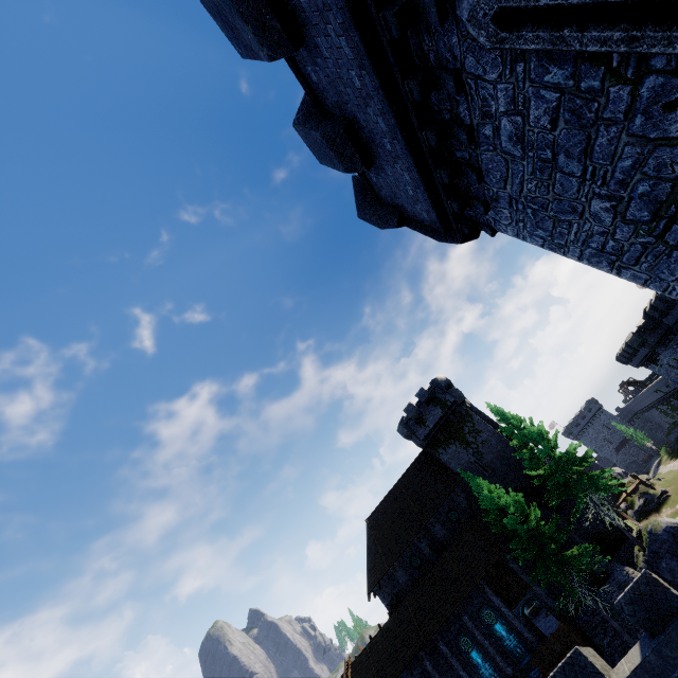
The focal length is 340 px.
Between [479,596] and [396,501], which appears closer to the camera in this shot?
[479,596]

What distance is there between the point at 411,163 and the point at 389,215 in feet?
9.88

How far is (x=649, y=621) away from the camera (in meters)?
9.27

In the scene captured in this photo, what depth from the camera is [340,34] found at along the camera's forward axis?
5.33 metres

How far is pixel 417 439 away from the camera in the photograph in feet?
120

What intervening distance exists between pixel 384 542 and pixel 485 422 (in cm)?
1701

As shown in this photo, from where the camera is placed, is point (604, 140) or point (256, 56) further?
point (256, 56)

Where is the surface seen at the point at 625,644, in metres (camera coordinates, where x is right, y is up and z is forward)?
(19.30, -20.58, 22.83)

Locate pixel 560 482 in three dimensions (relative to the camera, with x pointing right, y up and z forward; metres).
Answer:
(16.65, -10.77, 25.44)

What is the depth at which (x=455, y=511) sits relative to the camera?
33.6 m

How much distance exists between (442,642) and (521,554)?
10.9 metres

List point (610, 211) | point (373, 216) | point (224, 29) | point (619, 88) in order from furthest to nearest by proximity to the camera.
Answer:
point (373, 216)
point (224, 29)
point (610, 211)
point (619, 88)

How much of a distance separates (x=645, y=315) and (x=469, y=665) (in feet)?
138

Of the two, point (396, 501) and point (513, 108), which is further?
point (396, 501)

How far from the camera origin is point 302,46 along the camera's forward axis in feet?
20.5

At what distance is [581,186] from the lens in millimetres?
5352

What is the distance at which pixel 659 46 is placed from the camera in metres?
3.12

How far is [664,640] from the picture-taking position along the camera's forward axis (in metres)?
8.87

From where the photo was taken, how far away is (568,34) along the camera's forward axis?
353cm

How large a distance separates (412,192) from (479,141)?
8.47ft

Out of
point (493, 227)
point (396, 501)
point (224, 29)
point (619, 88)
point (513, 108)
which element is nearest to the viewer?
point (619, 88)

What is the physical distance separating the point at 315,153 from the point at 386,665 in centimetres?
4002

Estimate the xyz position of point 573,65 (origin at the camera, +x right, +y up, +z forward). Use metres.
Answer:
(2.69, 3.14, 3.89)
